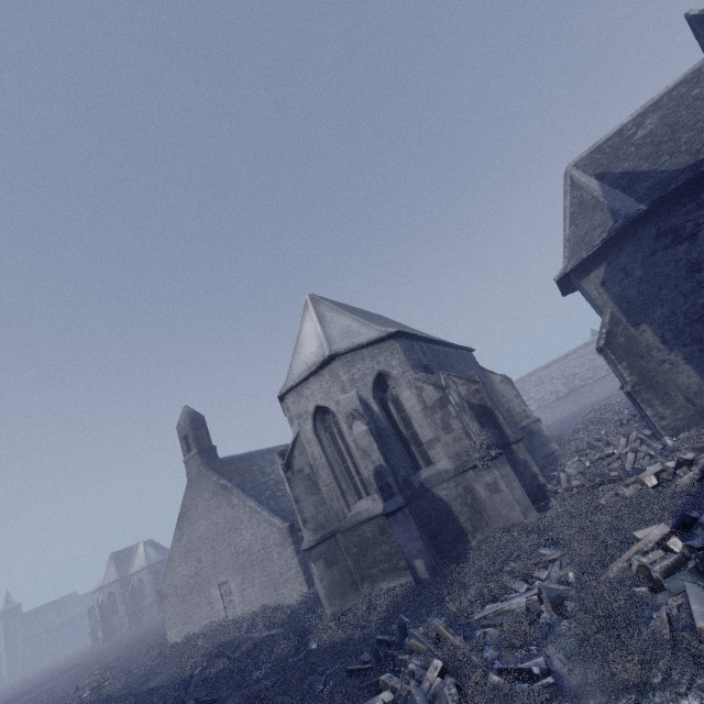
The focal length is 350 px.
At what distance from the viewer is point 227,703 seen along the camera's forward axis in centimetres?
755

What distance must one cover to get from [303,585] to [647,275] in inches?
744

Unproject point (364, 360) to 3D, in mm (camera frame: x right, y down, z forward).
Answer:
(457, 298, 12727)

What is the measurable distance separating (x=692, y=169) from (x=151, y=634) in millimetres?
50124

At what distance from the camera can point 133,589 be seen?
189 feet

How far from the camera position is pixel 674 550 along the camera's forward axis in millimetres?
5262

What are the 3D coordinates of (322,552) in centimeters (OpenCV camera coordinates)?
(-93, 643, 1128)

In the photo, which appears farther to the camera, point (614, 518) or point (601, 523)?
point (601, 523)

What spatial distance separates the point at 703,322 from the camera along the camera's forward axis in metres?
11.3

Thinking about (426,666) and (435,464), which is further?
(435,464)

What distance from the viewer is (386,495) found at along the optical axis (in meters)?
10.0

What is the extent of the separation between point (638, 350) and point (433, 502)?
9754mm

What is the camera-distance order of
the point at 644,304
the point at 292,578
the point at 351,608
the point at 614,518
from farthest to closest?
the point at 292,578 > the point at 644,304 > the point at 351,608 > the point at 614,518

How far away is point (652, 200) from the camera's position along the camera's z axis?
11281 millimetres

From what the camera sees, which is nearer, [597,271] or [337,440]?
[337,440]

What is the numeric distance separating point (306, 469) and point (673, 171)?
51.9ft

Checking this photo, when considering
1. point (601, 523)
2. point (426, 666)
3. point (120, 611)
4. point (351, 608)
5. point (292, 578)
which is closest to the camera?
point (426, 666)

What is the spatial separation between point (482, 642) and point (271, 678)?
5.36m

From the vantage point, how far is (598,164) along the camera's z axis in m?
14.6

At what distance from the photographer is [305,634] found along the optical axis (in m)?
11.3

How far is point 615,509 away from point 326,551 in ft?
26.6

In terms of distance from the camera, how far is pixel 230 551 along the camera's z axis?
1988cm

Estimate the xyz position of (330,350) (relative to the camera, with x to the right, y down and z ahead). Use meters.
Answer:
(-0.79, -0.06, 12.90)
